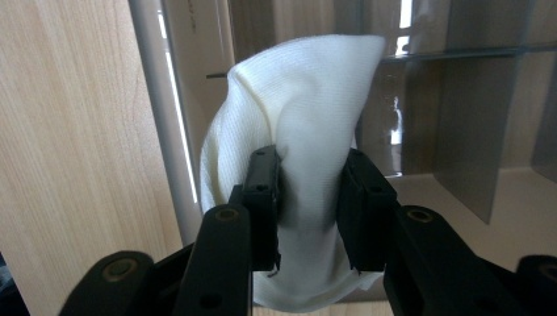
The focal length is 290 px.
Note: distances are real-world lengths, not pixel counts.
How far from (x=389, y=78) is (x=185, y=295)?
0.15 meters

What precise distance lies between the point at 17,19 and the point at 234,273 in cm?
18.1

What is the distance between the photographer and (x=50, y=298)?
20.7 centimetres

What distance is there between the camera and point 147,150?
170 millimetres

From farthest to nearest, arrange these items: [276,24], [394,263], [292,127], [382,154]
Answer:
[382,154] > [276,24] > [292,127] > [394,263]

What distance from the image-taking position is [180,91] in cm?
15.8

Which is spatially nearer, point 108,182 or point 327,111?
point 327,111

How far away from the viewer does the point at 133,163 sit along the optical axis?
0.17 meters

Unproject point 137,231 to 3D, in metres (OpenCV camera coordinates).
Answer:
(-0.093, 0.049, 0.189)

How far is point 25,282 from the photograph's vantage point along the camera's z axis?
0.664 ft

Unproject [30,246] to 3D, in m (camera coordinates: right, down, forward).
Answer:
(-0.168, 0.060, 0.192)

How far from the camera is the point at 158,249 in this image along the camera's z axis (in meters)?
0.19

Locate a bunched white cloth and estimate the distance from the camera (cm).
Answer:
(296, 132), 9.3 cm

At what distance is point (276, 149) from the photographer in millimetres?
103

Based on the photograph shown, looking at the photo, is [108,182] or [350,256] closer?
[350,256]

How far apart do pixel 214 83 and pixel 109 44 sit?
0.191 feet

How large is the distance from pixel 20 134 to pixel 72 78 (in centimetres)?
5.0

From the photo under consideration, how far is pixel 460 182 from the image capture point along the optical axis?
0.543ft
